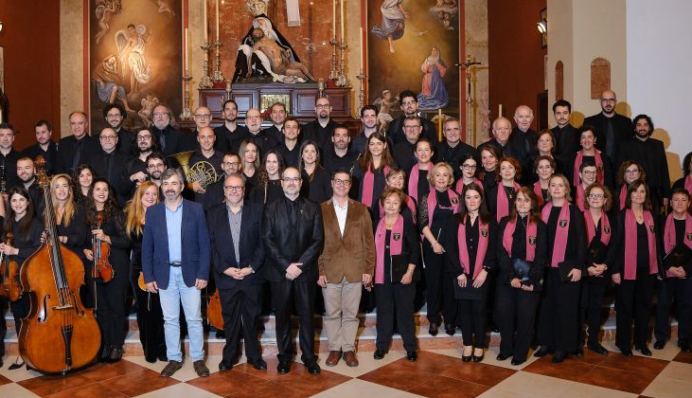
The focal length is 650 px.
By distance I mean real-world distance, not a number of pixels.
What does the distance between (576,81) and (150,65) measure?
26.2 ft

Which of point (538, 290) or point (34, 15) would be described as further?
point (34, 15)

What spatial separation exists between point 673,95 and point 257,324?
588 centimetres

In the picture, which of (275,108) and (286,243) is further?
(275,108)

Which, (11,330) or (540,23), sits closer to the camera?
(11,330)

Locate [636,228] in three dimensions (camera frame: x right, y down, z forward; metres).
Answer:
(2.32, 0.24, 5.33)

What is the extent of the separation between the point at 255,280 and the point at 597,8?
5.90 m

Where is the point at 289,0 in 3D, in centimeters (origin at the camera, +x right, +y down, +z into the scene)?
(-111, -389, 1264)

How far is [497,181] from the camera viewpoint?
18.1 ft

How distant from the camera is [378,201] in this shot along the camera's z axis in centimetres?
547

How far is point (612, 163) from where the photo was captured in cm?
671

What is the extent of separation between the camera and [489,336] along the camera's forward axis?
5.64 m

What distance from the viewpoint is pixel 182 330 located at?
5337 millimetres

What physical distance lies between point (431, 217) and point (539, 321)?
117cm

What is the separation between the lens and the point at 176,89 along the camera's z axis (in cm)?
1255

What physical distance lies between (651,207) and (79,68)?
1075 centimetres

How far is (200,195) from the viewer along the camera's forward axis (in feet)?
18.0

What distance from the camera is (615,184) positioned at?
6147mm

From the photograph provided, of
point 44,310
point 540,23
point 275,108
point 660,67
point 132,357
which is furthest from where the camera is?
point 540,23

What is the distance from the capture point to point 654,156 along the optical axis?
253 inches

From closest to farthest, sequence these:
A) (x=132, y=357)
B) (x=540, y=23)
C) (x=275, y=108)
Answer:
(x=132, y=357)
(x=275, y=108)
(x=540, y=23)

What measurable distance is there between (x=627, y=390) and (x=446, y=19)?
31.9 feet

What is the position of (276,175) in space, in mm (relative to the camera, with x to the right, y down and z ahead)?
(-562, -189, 5266)
